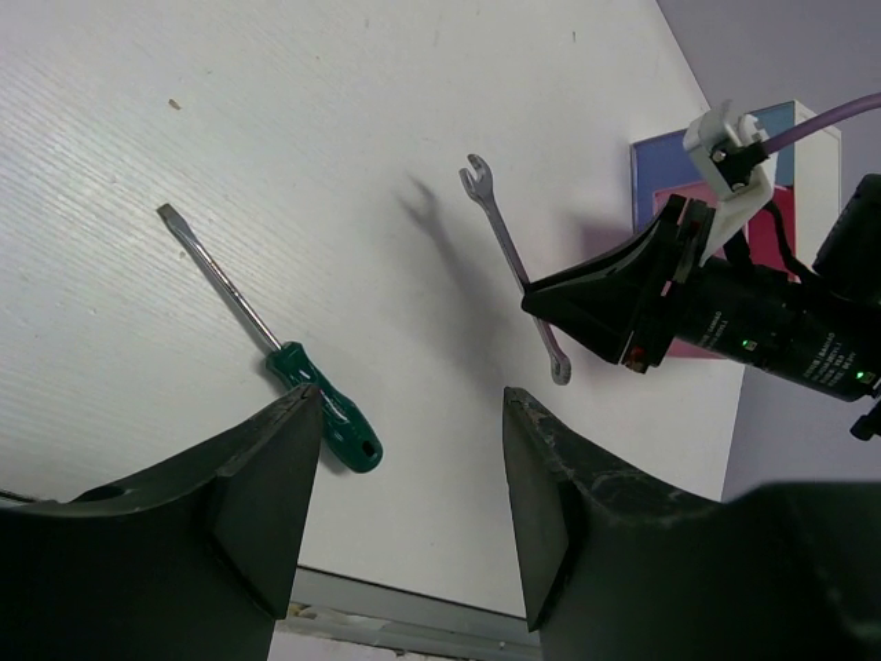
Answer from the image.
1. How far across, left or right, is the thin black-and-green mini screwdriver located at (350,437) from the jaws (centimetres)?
left by 4
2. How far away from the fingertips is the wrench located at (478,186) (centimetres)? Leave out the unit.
25
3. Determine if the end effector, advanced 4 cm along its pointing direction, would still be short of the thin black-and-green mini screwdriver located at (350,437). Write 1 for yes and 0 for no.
1
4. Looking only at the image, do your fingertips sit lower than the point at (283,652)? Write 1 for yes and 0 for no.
0
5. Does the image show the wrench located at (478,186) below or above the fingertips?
above
